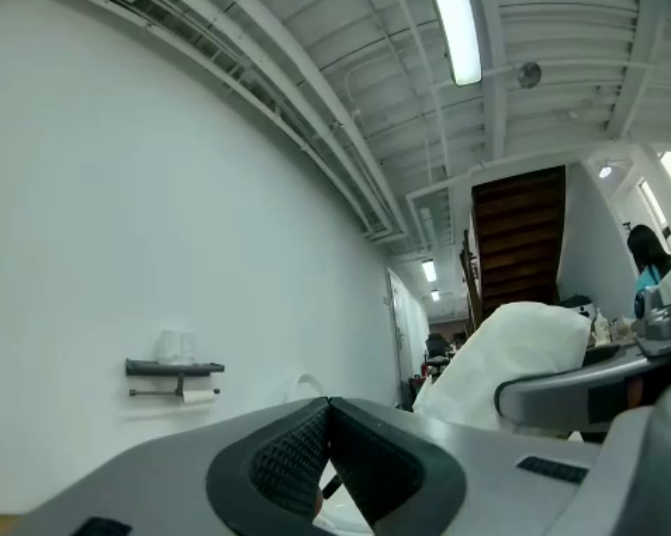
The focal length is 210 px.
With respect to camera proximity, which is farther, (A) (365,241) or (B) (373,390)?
(A) (365,241)

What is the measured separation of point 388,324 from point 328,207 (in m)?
1.777

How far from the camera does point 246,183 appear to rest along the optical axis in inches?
42.79

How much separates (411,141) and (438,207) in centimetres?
102.9

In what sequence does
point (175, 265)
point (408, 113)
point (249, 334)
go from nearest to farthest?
1. point (175, 265)
2. point (249, 334)
3. point (408, 113)

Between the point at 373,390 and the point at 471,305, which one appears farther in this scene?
the point at 471,305

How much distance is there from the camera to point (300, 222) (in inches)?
57.80

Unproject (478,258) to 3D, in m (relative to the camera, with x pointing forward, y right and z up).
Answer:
(2.717, 2.019, 0.180)

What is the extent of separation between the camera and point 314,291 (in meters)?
1.391

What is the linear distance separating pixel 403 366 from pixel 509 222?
2.500 metres

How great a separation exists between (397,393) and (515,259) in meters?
2.511

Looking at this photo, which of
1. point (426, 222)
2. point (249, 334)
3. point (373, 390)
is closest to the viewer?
point (249, 334)

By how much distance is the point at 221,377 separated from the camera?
67.1 cm

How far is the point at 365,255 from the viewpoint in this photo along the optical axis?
2554mm

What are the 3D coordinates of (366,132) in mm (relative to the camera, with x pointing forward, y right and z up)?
(1814, 286, 1242)

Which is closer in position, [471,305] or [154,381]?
[154,381]

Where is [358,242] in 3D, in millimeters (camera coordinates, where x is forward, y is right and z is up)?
(2437, 257, 292)

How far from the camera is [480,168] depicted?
1.895m

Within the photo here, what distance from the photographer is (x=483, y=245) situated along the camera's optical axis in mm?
2601

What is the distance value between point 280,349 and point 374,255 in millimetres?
2187

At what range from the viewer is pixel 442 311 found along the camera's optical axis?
190.81 inches

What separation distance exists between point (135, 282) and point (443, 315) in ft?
18.515

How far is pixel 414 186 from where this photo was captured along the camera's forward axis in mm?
2421
